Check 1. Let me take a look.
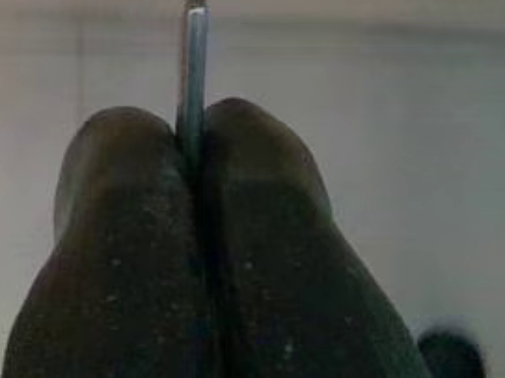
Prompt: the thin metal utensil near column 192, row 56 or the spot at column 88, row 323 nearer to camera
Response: That's the spot at column 88, row 323.

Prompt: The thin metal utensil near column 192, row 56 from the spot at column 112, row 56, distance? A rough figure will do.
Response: Just about 58 cm.

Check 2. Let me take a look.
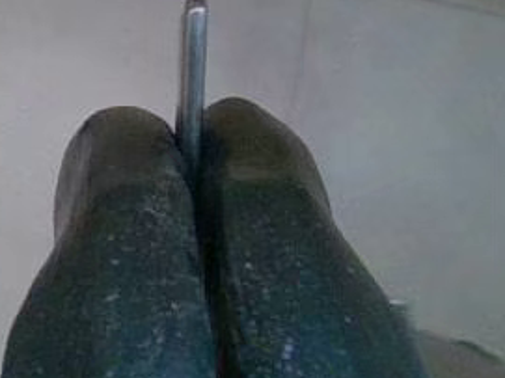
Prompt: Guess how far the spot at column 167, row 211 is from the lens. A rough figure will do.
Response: It's about 7 cm away.

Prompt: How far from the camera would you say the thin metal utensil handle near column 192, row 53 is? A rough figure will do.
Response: I'd estimate 9 cm.

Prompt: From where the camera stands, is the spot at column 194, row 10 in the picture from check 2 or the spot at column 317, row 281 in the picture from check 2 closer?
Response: The nearer one is the spot at column 317, row 281 in the picture from check 2.

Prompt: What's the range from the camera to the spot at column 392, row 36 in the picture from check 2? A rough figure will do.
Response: I'd estimate 69 cm.

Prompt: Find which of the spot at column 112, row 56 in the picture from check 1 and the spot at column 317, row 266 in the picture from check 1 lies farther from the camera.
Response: The spot at column 112, row 56 in the picture from check 1 sits farther back.

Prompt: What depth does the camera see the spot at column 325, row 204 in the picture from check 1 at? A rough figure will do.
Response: About 8 cm from the camera.

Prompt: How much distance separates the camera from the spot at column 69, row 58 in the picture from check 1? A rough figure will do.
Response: It's 64 cm away.

